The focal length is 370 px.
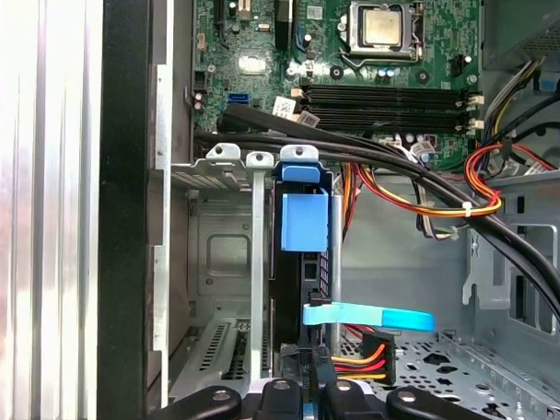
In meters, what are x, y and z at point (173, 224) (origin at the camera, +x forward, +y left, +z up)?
(0.265, 0.077, -0.010)

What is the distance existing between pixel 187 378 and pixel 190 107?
0.681ft

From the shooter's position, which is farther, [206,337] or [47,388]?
[47,388]

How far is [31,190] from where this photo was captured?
0.316 m

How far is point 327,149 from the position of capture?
0.791 ft

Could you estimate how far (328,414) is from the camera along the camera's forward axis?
10.3 cm

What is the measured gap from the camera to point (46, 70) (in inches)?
12.55

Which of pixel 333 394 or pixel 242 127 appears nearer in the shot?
pixel 333 394

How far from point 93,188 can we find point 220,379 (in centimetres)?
21.1

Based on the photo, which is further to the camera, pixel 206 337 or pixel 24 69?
pixel 24 69

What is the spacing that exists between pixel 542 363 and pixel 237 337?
0.211m

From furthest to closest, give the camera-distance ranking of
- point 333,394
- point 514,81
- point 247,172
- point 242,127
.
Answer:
point 514,81, point 242,127, point 247,172, point 333,394

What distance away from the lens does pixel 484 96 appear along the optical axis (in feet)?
1.068

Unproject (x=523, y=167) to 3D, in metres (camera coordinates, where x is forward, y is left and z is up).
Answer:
(0.303, -0.206, 0.036)

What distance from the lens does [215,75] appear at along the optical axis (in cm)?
30.9

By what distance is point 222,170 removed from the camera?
0.199m

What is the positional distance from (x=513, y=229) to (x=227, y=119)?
228mm

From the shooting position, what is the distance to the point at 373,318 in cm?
15.8

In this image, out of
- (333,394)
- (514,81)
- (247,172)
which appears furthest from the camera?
(514,81)

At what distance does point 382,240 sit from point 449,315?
0.305 feet

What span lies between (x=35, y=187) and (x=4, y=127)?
5.8 centimetres

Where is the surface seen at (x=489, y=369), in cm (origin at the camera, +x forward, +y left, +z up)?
(24.2, -14.3, -10.9)

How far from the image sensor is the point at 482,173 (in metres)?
0.301
